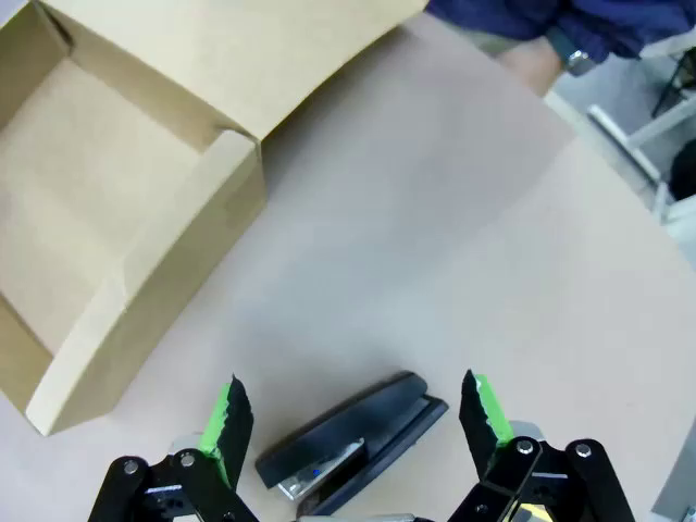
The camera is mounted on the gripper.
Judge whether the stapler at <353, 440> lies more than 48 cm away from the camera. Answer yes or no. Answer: no
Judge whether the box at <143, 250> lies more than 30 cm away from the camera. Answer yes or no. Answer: no
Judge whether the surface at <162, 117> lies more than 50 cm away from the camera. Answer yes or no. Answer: no
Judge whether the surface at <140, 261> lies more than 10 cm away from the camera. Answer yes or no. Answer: yes
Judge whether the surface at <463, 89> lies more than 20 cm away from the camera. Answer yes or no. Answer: yes
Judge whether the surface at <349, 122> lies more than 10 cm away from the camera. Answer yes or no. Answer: yes
